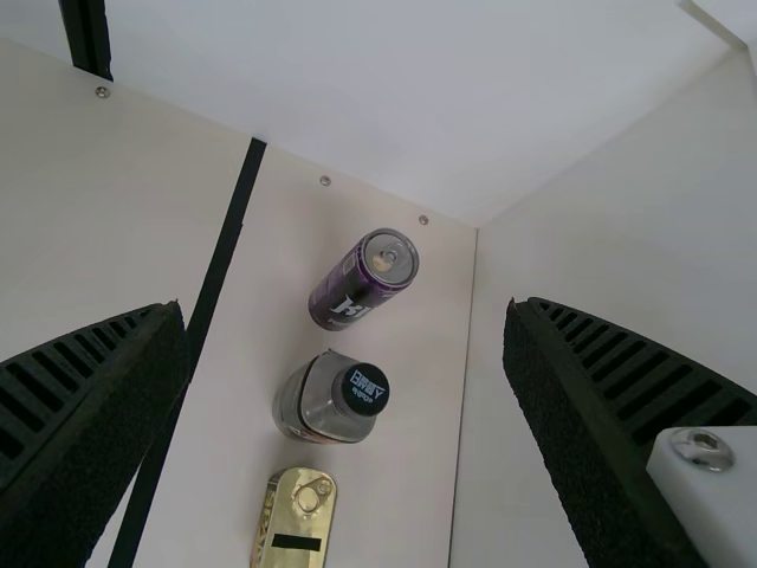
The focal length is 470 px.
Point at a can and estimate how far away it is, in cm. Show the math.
Position in the image: (361, 278)
Edge pixels: (340, 260), (383, 302)
Apparent span = √((383 - 340)² + (302 - 260)²) = 60 px
Real span ≈ 5.4 cm
Distance = focal length × real span / apparent span = 470 × 5.4 / 60 = 42.3 cm
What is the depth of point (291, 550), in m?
0.386
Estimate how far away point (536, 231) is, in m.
0.527
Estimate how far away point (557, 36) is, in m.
0.381
